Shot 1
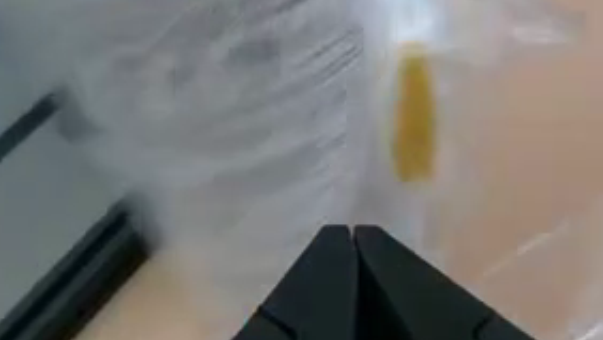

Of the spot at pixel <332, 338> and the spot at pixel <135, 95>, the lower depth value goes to the spot at pixel <332, 338>.
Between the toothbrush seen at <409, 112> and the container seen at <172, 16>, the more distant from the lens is the toothbrush.
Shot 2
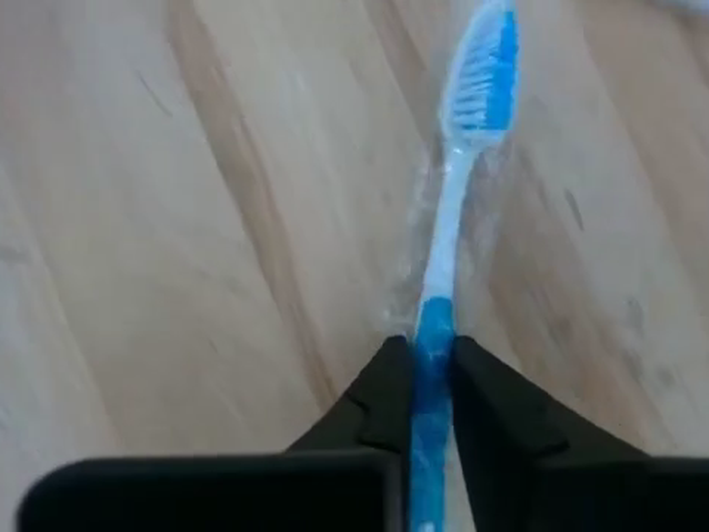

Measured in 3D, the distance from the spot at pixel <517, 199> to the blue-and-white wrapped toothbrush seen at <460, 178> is 0.6 inches.
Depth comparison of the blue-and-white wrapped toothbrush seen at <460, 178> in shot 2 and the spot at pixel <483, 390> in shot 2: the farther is the blue-and-white wrapped toothbrush seen at <460, 178> in shot 2.
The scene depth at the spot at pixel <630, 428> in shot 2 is 4.1 inches.
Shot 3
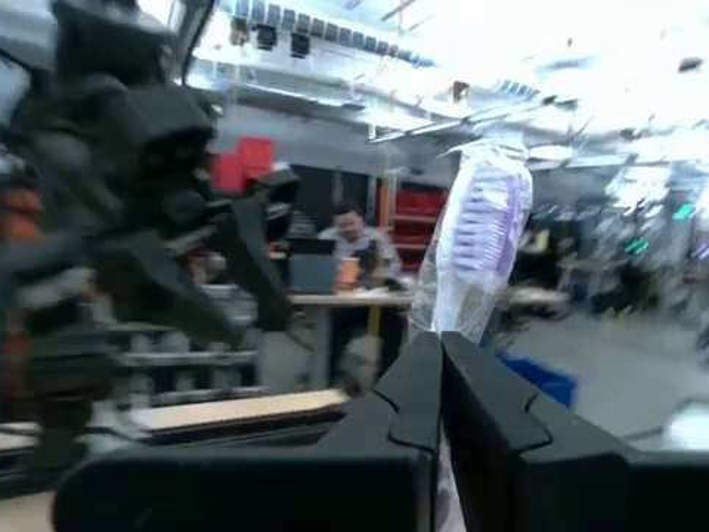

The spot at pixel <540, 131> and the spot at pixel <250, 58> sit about 115.0 inches from each other.
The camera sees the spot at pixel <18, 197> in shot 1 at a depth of 58.5 inches.
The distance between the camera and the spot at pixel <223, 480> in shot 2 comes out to 1.4 inches.
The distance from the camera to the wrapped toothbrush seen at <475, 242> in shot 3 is 5.0 inches.
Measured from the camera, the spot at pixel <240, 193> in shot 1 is 7.3 inches away.
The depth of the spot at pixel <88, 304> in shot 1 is 11.5 inches.
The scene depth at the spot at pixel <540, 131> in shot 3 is 190.5 inches.
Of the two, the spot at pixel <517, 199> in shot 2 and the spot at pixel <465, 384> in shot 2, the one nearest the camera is the spot at pixel <465, 384> in shot 2.
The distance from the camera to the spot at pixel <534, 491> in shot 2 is 2.2 inches.
